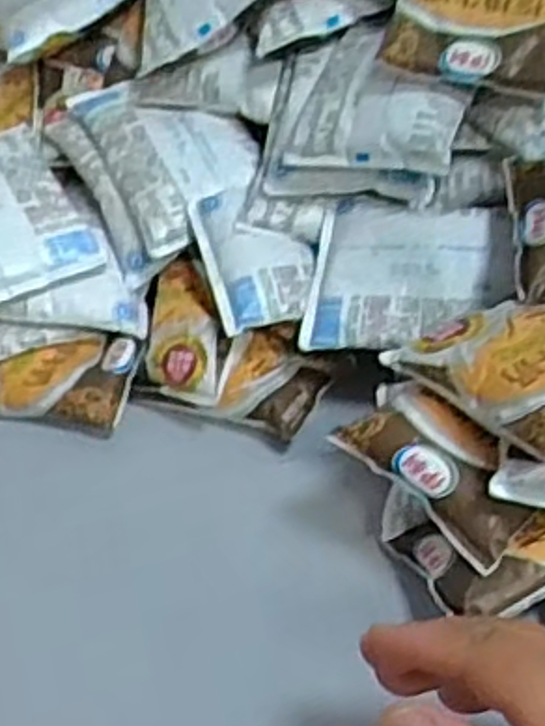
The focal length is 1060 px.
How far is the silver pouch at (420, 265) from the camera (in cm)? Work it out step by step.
Opposite edges: (313, 276), (515, 276)
Real size ≈ 11.1 cm
Size in the image = 515 − 313 = 202 px
Depth = focal length × real size / size in the image = 1060 × 11.1 / 202 = 58.2 cm
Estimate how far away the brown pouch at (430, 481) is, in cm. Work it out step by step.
Opposite edges: (343, 426), (499, 564)
Real size ≈ 9.4 cm
Size in the image = √((499 − 343)² + (564 − 426)²) = 208 px
Depth = focal length × real size / size in the image = 1060 × 9.4 / 208 = 47.9 cm
